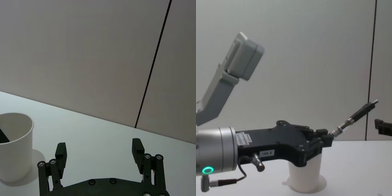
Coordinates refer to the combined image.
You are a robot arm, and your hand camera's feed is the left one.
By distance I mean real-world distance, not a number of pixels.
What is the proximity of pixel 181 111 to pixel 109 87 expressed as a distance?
203mm

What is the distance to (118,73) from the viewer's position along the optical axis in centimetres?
43.8

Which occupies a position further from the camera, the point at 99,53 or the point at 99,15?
the point at 99,53

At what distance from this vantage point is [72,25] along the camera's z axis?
1.368 ft

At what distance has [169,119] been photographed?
45.2 centimetres

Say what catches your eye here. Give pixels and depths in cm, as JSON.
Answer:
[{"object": "holder", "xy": [6, 152], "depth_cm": 25.1}]

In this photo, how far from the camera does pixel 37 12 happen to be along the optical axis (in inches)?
16.88

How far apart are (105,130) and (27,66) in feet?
1.06

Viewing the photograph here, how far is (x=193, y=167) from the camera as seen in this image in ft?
1.29

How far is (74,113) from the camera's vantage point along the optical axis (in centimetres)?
53.1

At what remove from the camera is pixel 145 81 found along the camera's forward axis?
42.6 cm

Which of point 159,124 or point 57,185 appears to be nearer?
point 57,185

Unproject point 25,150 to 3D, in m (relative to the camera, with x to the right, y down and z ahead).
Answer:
(-0.128, 0.092, 0.279)

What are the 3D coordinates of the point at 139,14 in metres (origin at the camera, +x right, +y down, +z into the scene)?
(0.093, -0.188, 0.363)

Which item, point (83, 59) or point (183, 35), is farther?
point (83, 59)

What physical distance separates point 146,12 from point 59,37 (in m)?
0.23

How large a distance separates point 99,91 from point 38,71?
0.689ft

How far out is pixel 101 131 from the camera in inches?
18.50
